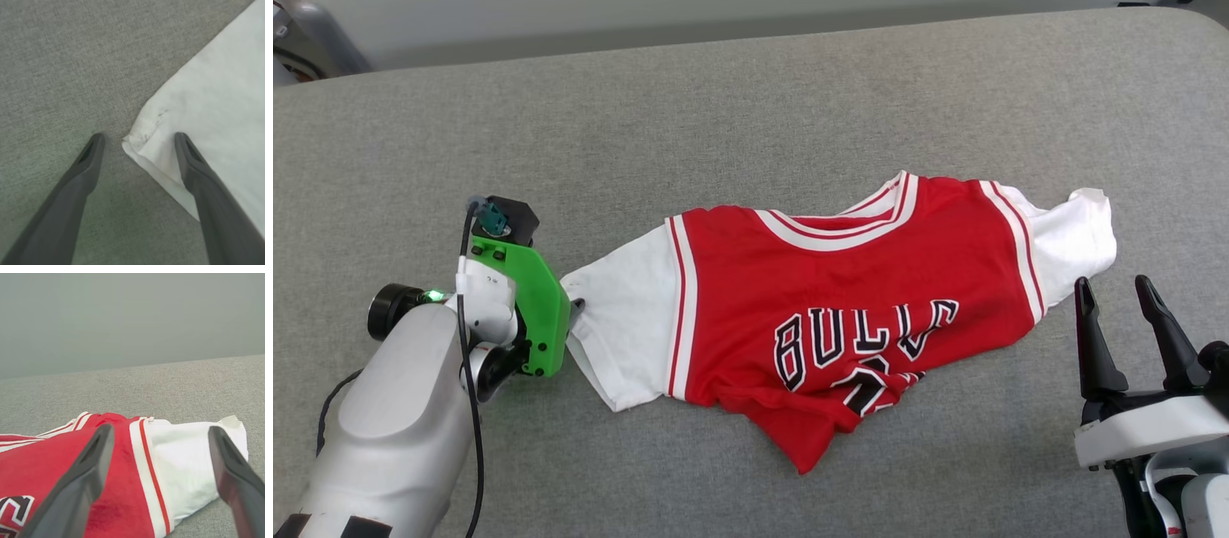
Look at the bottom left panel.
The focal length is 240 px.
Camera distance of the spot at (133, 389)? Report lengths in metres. 0.348 m
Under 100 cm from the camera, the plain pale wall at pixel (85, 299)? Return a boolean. true
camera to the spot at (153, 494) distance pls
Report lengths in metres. 0.179 m
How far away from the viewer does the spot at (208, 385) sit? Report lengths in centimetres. 32.9 cm
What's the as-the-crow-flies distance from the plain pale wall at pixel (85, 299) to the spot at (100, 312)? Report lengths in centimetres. 4.2 cm
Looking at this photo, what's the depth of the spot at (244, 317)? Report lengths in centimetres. 55.6 cm
